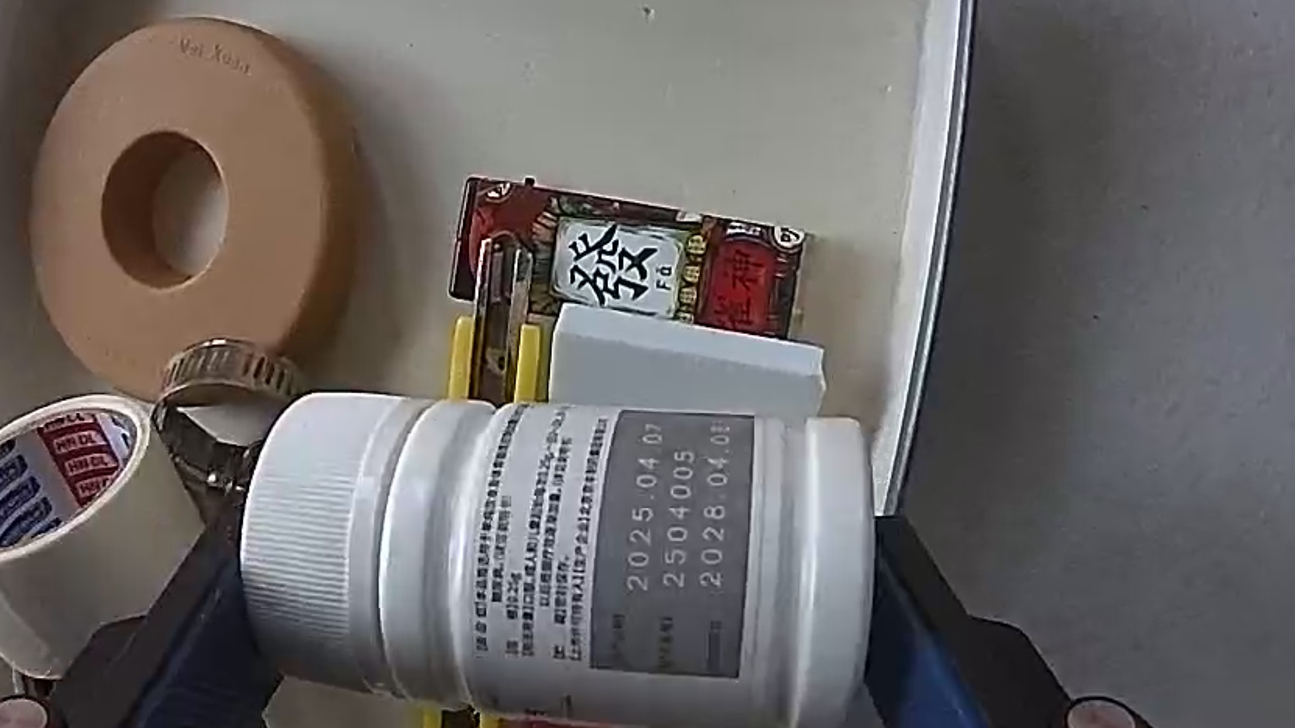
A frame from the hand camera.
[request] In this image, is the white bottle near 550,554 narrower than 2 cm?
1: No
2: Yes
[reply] 1: No
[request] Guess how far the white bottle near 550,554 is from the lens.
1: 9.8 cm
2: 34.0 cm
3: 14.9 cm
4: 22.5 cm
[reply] 1: 9.8 cm
